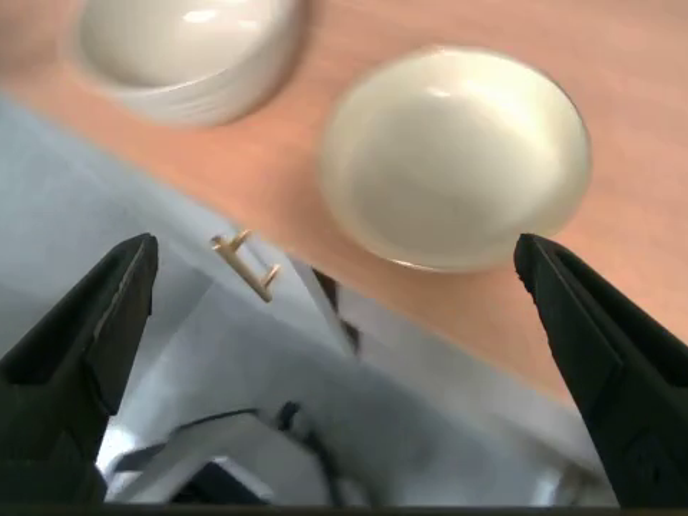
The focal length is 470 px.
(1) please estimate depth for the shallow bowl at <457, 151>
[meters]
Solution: 0.284 meters.
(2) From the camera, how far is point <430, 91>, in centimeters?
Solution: 29.6 centimeters.
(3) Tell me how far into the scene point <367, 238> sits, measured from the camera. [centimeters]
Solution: 26.9 centimeters.
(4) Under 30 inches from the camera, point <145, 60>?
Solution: Yes.
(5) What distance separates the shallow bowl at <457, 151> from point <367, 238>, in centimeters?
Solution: 7.6 centimeters.
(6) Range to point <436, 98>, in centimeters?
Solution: 29.6 centimeters.
